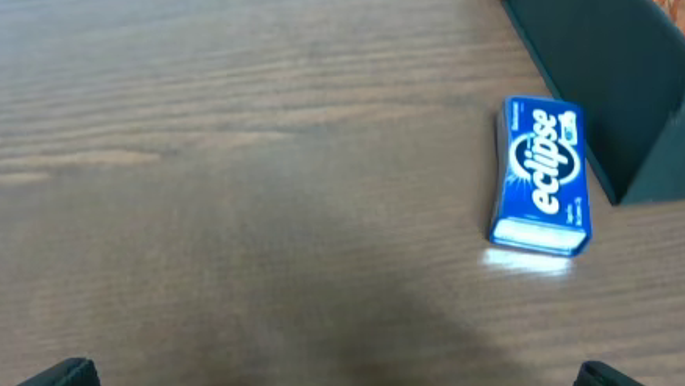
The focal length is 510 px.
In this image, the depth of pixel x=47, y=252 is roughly 24 centimetres.
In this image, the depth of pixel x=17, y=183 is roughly 27 centimetres.
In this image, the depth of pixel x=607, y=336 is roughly 20 centimetres.
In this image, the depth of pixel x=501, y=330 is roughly 20 centimetres.
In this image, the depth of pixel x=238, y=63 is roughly 33 centimetres.
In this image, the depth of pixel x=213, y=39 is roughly 35 centimetres.
